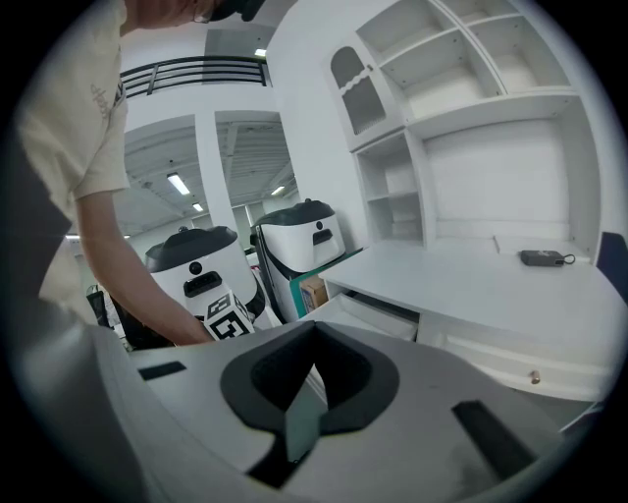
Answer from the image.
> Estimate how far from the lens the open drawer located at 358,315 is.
approximately 55.3 cm
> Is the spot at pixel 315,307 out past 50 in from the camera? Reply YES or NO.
NO
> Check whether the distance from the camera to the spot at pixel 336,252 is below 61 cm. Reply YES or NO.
NO
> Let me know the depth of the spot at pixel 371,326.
approximately 49.2 cm
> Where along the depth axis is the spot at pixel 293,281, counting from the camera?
approximately 73.6 cm
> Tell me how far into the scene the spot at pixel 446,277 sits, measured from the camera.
approximately 32.8 cm
